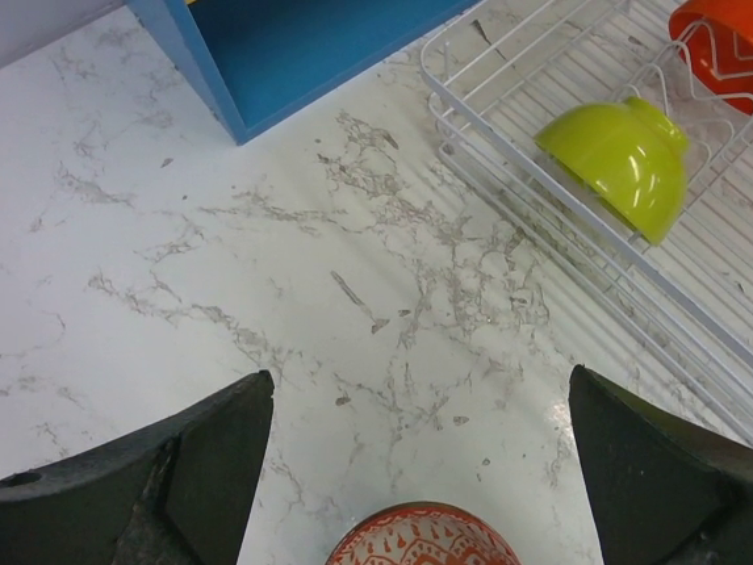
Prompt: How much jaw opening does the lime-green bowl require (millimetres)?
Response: 88 mm.

